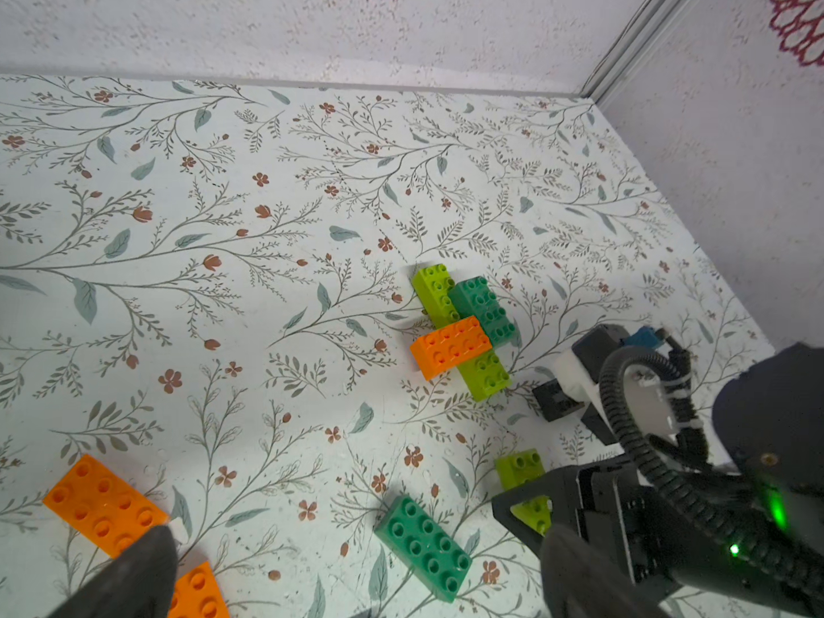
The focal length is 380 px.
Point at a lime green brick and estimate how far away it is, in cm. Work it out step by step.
Location: (487, 378)
Opposite edges: (466, 385), (503, 367)
Span in the image = sqrt((503 - 466)**2 + (385 - 367)**2) = 41 px
Physical span ~ 3.7 cm
Depth = focal length * physical span / span in the image = 380 * 3.7 / 41 = 34.3 cm
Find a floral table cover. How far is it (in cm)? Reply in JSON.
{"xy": [172, 307], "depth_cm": 31.4}
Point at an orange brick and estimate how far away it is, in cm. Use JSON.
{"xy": [92, 499], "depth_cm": 23.0}
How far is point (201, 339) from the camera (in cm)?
30.9
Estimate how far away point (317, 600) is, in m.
0.26
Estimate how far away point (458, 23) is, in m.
0.53
